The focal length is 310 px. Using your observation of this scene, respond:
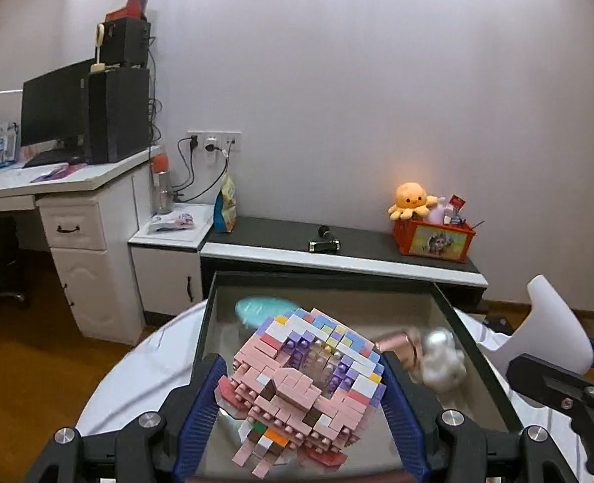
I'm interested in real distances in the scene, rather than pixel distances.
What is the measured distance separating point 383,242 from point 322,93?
69.5 cm

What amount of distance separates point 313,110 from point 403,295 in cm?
105.0

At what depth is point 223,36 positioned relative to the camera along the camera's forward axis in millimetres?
1071

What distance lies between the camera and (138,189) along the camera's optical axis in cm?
112.6

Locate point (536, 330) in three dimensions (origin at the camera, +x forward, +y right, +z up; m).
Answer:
(0.105, 0.110, -0.036)

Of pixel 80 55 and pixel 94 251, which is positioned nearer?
pixel 94 251

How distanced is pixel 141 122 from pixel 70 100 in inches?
16.51

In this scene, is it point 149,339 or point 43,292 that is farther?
point 43,292

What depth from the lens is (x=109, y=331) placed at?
1.105m

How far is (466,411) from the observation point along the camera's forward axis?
0.252m

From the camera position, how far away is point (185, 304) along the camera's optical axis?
1.205m

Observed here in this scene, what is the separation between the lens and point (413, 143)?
126.1 centimetres

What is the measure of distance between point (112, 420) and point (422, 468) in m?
0.273

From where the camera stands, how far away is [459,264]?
123.8cm

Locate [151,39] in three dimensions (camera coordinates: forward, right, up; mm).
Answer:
(1031, -623, 908)

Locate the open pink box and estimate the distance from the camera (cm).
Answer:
(485, 379), 24.5 cm

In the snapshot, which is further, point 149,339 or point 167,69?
point 167,69

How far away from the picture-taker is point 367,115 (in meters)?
1.218
